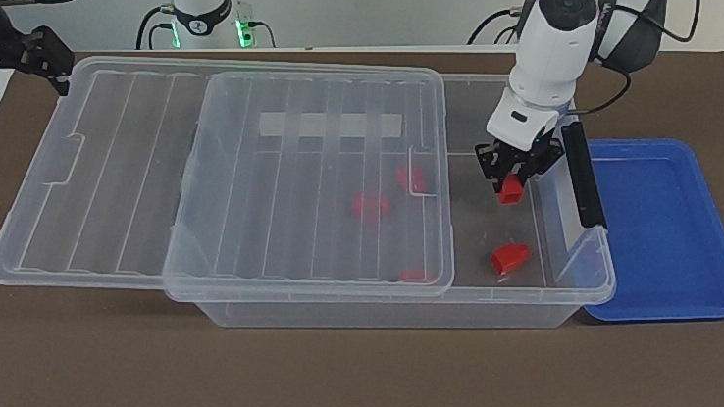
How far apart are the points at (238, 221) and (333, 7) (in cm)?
127.8
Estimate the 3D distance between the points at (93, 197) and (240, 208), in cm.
19.9
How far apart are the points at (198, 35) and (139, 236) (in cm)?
65.1
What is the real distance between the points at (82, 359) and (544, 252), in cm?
71.8
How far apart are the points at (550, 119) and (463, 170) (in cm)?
31.2
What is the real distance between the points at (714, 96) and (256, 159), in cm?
90.9
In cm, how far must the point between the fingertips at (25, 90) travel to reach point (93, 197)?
16.1
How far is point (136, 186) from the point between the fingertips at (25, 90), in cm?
17.9
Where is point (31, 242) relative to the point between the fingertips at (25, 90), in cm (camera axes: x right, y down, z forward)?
-1.1, 19.1, 3.0
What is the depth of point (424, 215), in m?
0.816
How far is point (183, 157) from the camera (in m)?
0.868
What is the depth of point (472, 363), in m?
0.878
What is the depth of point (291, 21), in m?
1.965
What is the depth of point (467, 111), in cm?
115.6
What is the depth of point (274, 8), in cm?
192.3
